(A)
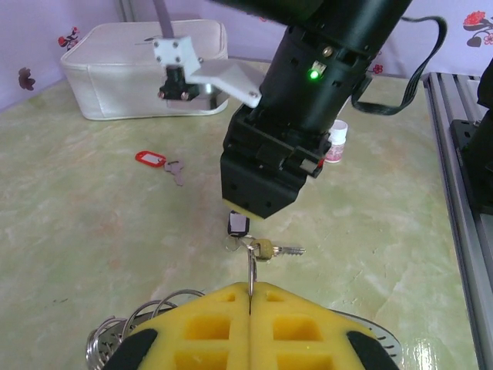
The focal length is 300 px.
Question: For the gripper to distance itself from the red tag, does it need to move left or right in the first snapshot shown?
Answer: Right

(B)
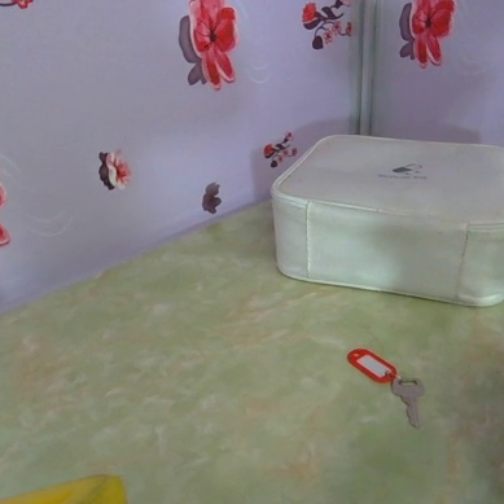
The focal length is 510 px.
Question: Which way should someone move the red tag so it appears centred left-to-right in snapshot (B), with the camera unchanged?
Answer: Left

